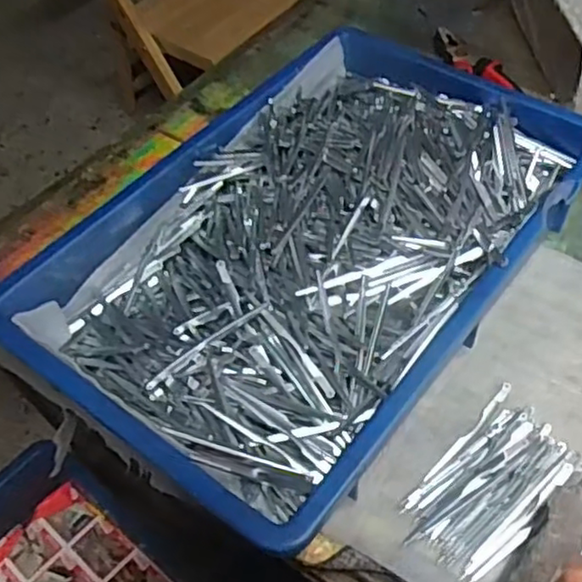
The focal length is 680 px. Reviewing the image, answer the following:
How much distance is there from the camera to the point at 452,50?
0.703 meters

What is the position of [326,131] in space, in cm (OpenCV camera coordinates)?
(3.0, -13.0, 56.0)

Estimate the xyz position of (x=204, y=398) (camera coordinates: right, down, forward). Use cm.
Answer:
(-5.7, 7.3, 46.1)

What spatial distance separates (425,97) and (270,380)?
0.275 metres

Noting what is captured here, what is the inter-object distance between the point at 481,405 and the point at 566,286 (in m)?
0.134

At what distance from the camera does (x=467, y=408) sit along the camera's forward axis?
0.473 m

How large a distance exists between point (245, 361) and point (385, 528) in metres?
0.150

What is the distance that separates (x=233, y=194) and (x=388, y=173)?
123mm

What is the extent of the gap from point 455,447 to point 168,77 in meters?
0.953

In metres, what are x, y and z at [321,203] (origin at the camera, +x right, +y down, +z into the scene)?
(0.024, -0.067, 0.525)

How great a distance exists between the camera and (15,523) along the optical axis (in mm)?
714

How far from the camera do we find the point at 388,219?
1.679 ft

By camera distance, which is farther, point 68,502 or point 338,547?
point 68,502

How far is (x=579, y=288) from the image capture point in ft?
1.727

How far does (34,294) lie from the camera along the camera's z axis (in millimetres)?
491

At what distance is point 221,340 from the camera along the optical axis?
0.483m

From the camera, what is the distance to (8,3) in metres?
1.488

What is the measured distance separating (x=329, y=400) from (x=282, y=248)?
0.385ft

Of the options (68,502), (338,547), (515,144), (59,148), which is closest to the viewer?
(338,547)

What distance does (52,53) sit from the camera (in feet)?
4.929

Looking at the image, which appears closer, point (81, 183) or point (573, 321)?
point (573, 321)

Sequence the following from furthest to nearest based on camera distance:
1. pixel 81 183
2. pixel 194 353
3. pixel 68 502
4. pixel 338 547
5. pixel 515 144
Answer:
pixel 68 502 > pixel 81 183 > pixel 515 144 > pixel 194 353 > pixel 338 547

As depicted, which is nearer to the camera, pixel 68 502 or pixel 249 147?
pixel 249 147
